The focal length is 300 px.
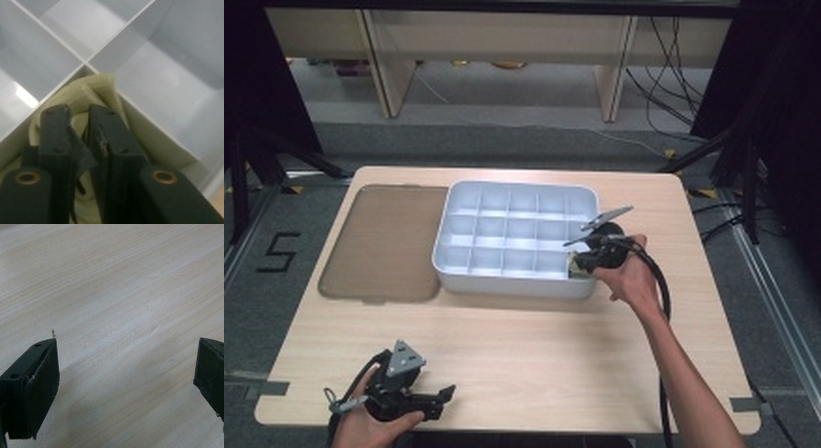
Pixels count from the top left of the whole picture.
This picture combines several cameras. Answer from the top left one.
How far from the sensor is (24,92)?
0.571 feet

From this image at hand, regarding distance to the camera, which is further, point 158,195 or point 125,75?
point 125,75

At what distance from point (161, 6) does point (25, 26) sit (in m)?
0.071

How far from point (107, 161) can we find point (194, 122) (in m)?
0.121

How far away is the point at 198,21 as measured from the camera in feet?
0.588

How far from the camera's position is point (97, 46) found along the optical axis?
194 mm

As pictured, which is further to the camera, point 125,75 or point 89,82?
point 125,75

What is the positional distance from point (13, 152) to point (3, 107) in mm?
56

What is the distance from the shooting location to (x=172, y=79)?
7.69 inches

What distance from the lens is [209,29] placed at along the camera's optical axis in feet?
0.586

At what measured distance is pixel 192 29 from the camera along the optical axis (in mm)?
185

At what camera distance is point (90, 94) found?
3.92 inches

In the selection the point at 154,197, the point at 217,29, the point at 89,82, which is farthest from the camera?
the point at 217,29

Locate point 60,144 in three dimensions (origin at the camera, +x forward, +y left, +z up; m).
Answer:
(0.076, 0.013, -0.008)

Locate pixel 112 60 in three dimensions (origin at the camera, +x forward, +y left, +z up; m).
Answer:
(0.163, 0.000, 0.028)

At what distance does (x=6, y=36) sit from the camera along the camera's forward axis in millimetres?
168

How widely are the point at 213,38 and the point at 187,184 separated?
131 mm
